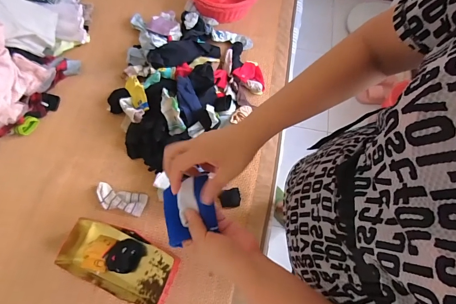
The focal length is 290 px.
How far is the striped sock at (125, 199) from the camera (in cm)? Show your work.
Opposite edges: (95, 192), (146, 206)
Physical size ≈ 15.6 cm
Size in pixels = sqrt((146 - 95)^2 + (206 - 192)^2) = 53 px
Distance from the camera = focal length * physical size / size in pixels = 290 * 15.6 / 53 = 85.4 cm
